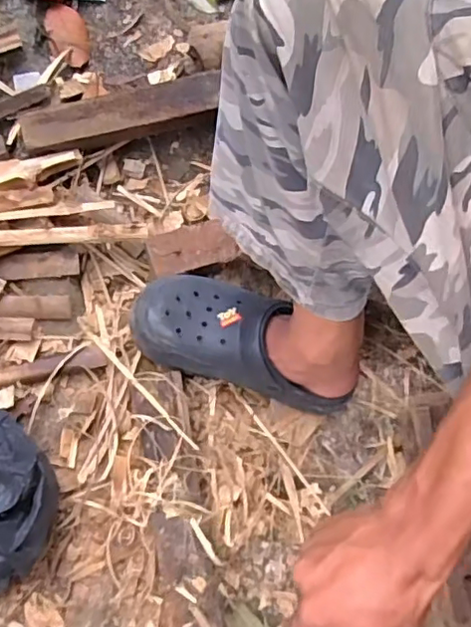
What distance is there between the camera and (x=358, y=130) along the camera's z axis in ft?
1.27

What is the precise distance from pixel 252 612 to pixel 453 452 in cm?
41.2

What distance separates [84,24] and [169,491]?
2.237 feet

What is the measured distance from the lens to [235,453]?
73.1 cm

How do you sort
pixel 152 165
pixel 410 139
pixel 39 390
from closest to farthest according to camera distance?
1. pixel 410 139
2. pixel 39 390
3. pixel 152 165

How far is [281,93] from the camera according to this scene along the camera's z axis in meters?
0.39

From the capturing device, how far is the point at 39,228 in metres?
0.70

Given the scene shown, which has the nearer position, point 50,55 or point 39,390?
point 39,390

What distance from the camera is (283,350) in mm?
664

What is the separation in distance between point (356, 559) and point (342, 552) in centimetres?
1.0

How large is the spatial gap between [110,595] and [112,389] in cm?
21.6

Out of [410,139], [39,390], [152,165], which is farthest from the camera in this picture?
[152,165]

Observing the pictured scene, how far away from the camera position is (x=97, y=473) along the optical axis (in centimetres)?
68.5

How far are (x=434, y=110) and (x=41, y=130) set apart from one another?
1.744 feet

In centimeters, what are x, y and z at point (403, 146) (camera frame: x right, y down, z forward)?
(10.1, -10.5, 37.4)

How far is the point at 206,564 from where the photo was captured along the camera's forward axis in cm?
67.2

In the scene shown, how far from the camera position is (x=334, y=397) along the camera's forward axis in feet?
2.33

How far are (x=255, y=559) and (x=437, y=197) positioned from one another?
1.635 ft

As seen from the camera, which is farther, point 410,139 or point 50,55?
point 50,55

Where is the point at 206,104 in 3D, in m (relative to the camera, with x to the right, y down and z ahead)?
(-0.042, -0.286, 0.783)

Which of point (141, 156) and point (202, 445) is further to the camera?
point (141, 156)

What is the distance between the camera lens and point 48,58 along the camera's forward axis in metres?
0.82

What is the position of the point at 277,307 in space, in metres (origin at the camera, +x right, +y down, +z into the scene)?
(0.042, -0.011, 0.679)
